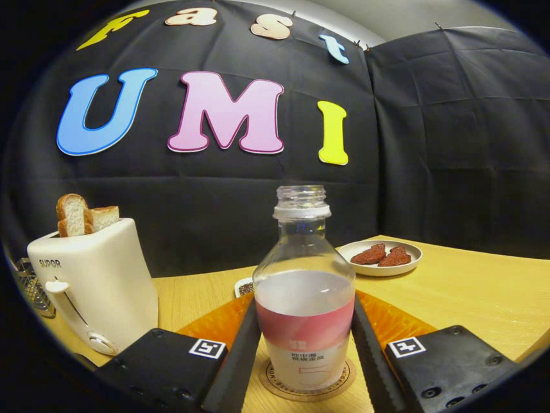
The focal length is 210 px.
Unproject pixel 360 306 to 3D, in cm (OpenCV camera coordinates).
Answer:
(5.1, 7.3, 11.0)

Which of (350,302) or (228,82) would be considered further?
(228,82)

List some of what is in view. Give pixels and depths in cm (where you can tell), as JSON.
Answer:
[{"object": "white plate", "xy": [380, 257], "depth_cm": 42.2}, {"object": "round coaster", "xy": [276, 385]}, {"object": "wire rack", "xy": [31, 286]}, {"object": "white toaster", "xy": [95, 286]}, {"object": "orange mat", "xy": [400, 324], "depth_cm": 8.0}, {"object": "wooden table", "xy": [490, 289]}]

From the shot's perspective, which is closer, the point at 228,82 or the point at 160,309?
the point at 160,309

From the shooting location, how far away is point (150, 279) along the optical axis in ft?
0.97

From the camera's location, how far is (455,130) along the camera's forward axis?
65.1cm

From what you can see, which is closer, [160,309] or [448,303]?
[448,303]

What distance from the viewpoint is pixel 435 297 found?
23.6 centimetres

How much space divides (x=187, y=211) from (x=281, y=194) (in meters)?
0.45

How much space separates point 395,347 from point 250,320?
0.263 ft

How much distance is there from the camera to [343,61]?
2.690 ft

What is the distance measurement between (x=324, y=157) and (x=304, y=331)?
2.399ft

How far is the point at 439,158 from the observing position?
0.74 meters

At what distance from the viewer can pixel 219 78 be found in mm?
518

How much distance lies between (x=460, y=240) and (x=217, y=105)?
3.781ft

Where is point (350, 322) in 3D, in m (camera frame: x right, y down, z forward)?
(0.041, 0.080, 0.102)

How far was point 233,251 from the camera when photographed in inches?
22.51

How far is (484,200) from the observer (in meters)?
0.57
